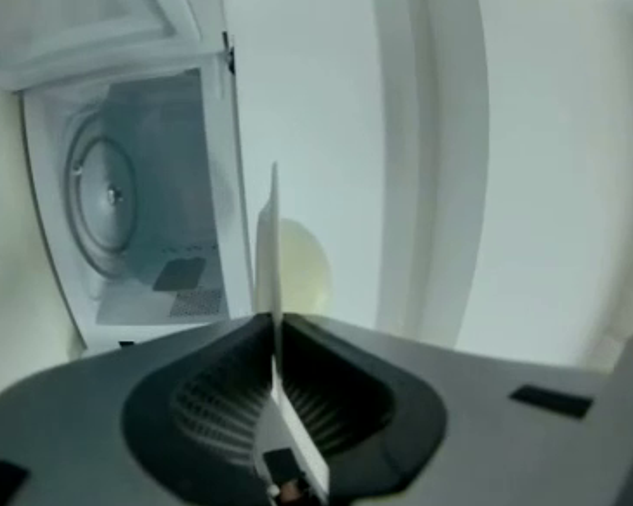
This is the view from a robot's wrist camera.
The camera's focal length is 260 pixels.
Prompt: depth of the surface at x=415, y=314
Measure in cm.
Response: Roughly 81.2 cm.

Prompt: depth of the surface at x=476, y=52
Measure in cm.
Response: Roughly 39.2 cm.

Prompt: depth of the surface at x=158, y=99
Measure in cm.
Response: Roughly 35.3 cm.

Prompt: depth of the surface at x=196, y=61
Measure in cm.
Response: Roughly 18.1 cm.

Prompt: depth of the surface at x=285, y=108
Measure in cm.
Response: Roughly 47.2 cm.

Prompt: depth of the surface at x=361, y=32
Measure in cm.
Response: Roughly 43.9 cm.

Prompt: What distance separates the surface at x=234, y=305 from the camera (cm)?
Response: 29.5 cm from the camera.

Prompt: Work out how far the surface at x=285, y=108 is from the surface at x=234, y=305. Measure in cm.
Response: 39.8 cm or so.

